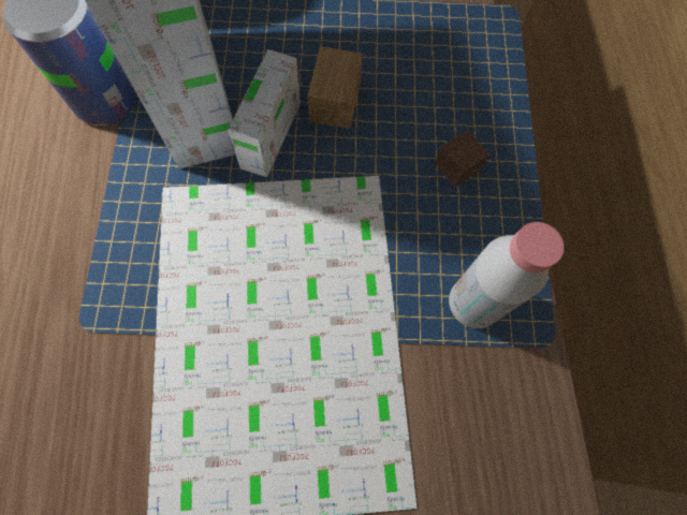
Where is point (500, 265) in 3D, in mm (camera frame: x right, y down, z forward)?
(106, 5, 338)

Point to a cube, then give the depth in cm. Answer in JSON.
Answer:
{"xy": [461, 158], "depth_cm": 46.6}

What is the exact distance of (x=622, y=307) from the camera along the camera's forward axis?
75.8 cm

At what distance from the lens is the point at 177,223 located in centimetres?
47.0

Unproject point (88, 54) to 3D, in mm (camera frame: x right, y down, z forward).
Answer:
(-216, -172, 423)

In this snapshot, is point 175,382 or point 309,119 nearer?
point 175,382

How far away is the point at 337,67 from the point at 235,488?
0.387 meters

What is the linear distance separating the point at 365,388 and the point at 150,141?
32.0cm

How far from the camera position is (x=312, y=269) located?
18.07 inches

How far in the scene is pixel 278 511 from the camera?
39.2cm

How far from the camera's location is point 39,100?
1.686 ft

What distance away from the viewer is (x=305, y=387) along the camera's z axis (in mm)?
424

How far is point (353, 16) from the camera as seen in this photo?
1.839 ft

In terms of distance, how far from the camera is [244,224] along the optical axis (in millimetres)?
472

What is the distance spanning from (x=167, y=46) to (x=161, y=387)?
0.882ft

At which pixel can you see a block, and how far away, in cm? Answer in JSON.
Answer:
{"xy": [334, 87], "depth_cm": 47.6}

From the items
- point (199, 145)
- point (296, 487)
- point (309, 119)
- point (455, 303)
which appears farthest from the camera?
point (309, 119)

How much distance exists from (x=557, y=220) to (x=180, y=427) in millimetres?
792

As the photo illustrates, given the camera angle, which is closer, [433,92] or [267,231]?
[267,231]

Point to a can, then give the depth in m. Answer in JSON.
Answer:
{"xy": [72, 57], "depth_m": 0.415}
